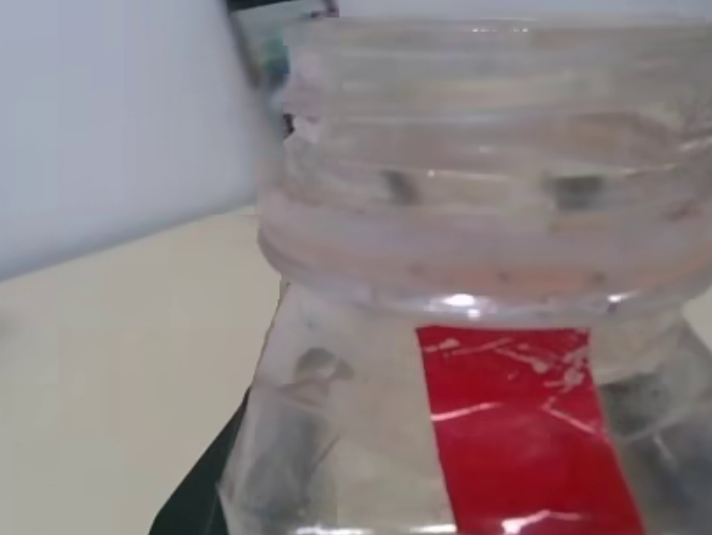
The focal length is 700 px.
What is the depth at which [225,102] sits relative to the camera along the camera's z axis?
0.576m

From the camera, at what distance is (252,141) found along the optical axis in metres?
0.596

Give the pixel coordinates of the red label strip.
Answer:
(545, 530)

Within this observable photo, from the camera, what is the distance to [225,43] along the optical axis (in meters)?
0.563

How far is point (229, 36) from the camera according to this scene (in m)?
0.562
